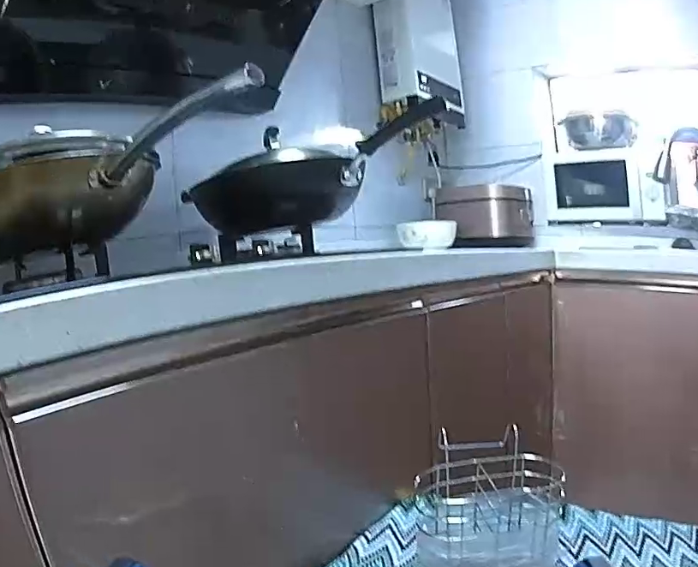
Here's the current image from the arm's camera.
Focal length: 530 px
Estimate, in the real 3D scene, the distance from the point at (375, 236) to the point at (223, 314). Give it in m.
Roughly 1.181 metres

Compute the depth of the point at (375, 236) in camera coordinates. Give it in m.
Roughly 1.615 metres

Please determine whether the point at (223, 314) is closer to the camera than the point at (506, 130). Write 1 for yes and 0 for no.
1

